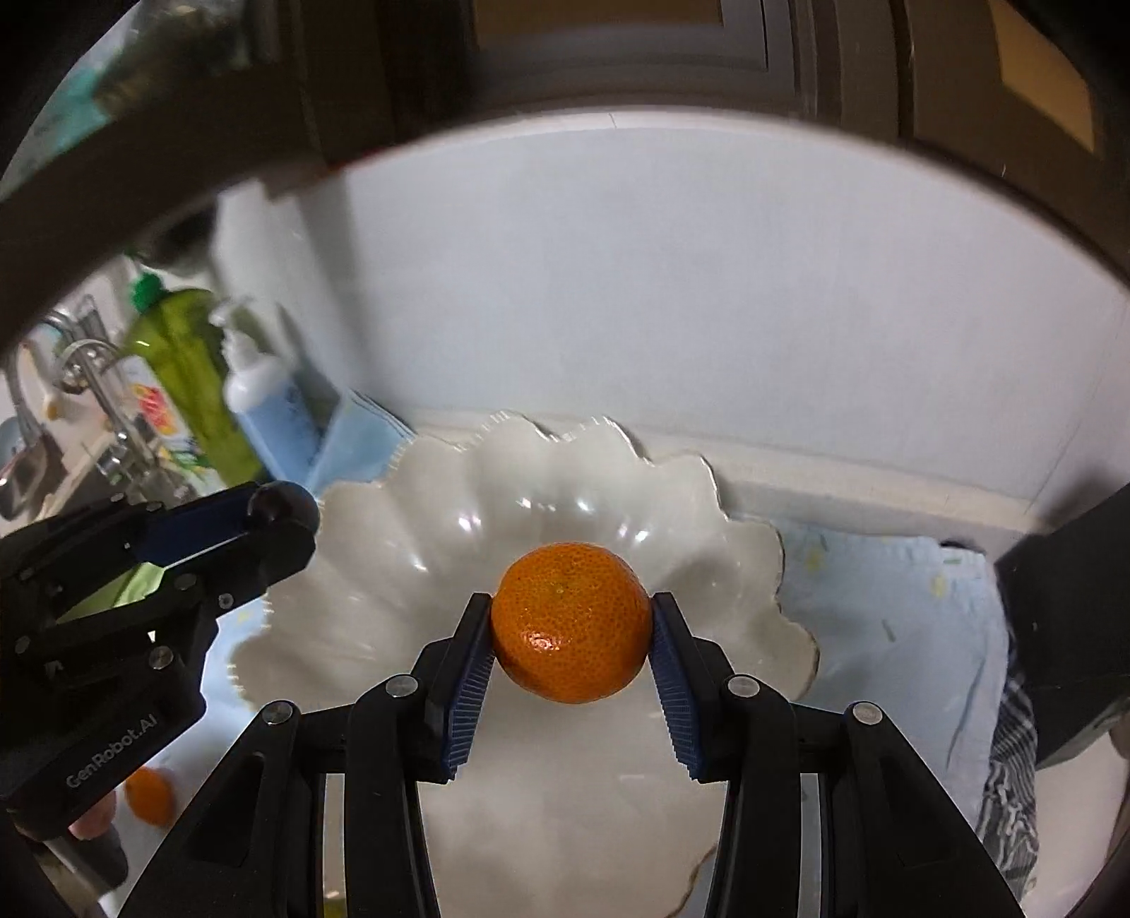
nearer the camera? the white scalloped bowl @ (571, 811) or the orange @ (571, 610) orange
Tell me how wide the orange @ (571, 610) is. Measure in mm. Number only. 41
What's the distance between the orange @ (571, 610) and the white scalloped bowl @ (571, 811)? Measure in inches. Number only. 5.3
